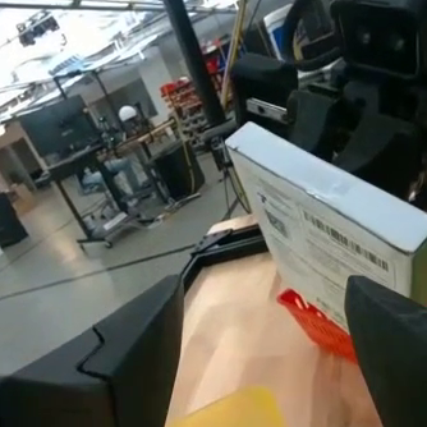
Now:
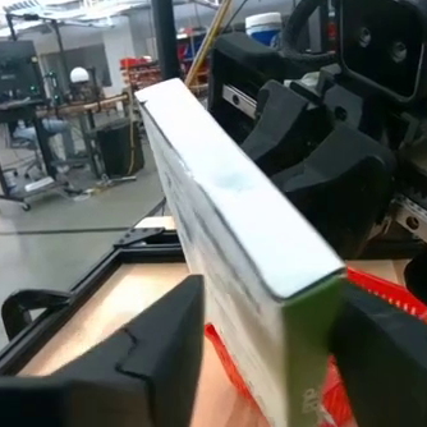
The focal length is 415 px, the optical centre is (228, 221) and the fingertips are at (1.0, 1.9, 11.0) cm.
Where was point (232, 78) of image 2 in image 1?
[253, 93]
